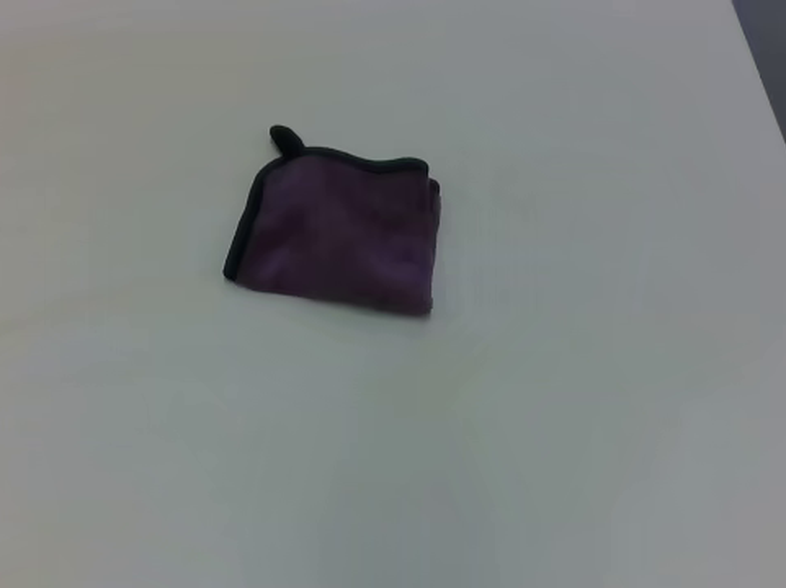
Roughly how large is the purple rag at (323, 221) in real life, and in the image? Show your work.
True size ≈ 11.7 cm
Edges: (247, 203), (434, 248)
Apparent size = √((434 - 247)² + (248 - 203)²) = 192 px
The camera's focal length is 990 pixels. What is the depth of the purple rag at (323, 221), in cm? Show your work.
Depth = focal length · true size / apparent size = 990 · 11.7 / 192 = 60.3 cm
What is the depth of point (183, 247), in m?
0.606
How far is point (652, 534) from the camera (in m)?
0.523
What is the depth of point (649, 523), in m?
0.526
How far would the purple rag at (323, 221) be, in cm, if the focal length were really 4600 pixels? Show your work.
Depth = focal length · true size / apparent size = 4600 · 11.7 / 192 = 280.3 cm
